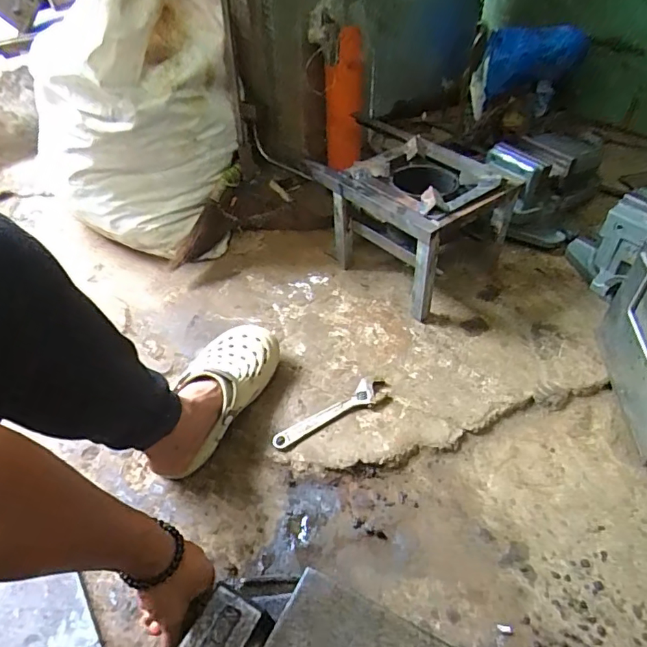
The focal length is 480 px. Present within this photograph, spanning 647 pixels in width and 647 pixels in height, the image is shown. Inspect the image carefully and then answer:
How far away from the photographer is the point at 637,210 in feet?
2.63

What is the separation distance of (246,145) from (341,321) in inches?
19.11

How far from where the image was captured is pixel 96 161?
0.95m

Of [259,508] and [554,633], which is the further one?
[259,508]

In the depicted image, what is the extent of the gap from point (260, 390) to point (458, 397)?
12.25 inches

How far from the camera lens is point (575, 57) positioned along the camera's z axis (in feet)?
4.24

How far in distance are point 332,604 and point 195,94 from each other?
2.886ft

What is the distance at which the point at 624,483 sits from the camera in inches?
26.63

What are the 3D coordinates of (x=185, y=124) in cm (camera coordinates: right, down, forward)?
(-25.9, -37.3, 90.7)

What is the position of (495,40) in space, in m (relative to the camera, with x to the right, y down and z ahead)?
(0.417, -0.685, 1.172)

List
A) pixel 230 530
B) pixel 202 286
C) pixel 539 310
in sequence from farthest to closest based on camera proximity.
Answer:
pixel 202 286 → pixel 539 310 → pixel 230 530

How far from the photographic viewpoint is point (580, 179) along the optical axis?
1.05m

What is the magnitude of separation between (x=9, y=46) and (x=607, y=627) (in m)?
1.96

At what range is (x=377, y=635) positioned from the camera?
0.45 meters

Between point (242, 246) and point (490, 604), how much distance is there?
0.81 meters

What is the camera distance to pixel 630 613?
22.14 inches

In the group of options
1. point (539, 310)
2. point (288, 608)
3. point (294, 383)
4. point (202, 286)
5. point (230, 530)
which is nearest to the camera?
point (288, 608)

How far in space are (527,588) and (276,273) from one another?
0.70 metres

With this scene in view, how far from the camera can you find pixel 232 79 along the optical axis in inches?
40.52

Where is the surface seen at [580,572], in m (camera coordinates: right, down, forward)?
(0.315, 0.305, 0.594)

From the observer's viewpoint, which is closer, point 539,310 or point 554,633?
point 554,633

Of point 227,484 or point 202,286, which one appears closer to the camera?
point 227,484

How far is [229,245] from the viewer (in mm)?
1081
